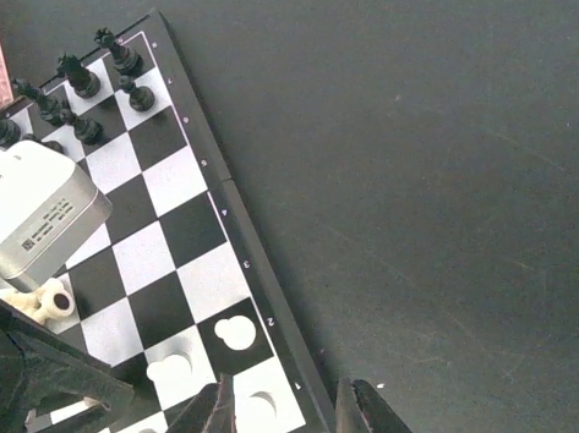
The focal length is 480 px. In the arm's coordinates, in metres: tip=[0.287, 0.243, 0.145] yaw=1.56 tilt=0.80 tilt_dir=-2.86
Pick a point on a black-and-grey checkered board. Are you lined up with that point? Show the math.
Black-and-grey checkered board: pixel (174, 264)
Where the gripper would land, going straight down: (371, 397)
Gap right in the image ≈ -0.096 m
Gap up in the image ≈ 0.067 m
Image right, in the arm's axes = (cos(yaw), sin(yaw)) = (cos(1.56), sin(1.56)) = (0.011, 1.000)
Image up, in the arm's axes = (-sin(yaw), cos(yaw)) = (-1.000, 0.011)
Move = gap right * image right + gap up * image up = -0.096 * (0.011, 1.000) + 0.067 * (-1.000, 0.011) = (-0.068, -0.095) m
Target = tip + move = (0.287, 0.243) + (-0.068, -0.095) = (0.219, 0.148) m
Length of the move = sqrt((-0.068)^2 + (-0.095)^2) = 0.117 m
Lined up (within 0.02 m)? 0.117 >= 0.02, so no
